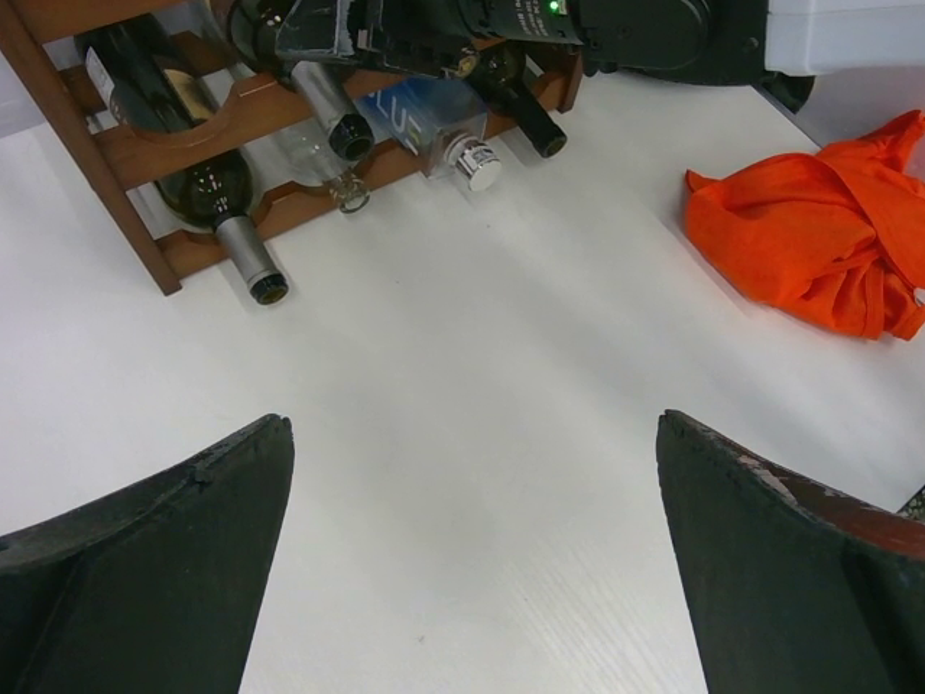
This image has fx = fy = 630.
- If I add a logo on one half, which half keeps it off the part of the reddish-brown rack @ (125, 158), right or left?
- Right
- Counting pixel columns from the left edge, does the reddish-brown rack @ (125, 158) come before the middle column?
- Yes
